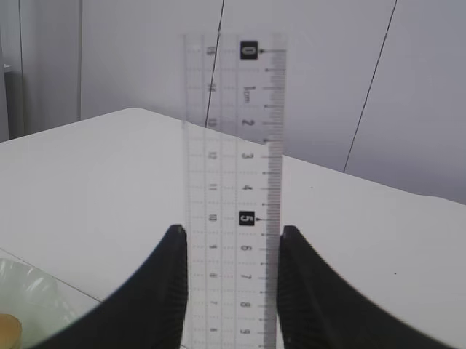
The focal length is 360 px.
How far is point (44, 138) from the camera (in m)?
0.771
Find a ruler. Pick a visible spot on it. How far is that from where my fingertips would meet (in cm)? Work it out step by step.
Where the fingertips would meet: pixel (231, 235), depth ≈ 12.1 cm
Ruler: pixel (235, 103), depth ≈ 9.9 cm
Ahead = object depth - fingertip depth = 9.9 - 12.1 = -2.2 cm
Right of the fingertips ≈ 0.1 cm
Down from the fingertips ≈ -4.1 cm
Distance = √(ahead² + right² + down²) = √((-2.2)² + 0.1² + (-4.1)²) = 4.7 cm
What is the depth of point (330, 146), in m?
0.889
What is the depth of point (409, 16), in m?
0.743
